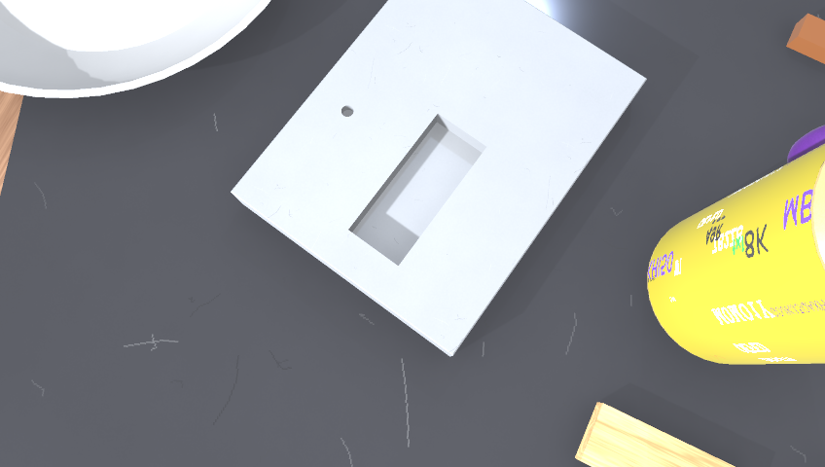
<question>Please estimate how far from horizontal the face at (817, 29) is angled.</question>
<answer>0 degrees</answer>
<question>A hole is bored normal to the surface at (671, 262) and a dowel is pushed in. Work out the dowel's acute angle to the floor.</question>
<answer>0 degrees</answer>
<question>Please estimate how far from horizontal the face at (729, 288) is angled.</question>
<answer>90 degrees</answer>
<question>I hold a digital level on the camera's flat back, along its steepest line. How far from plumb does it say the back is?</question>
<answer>78 degrees</answer>
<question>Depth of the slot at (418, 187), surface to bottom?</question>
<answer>1cm</answer>
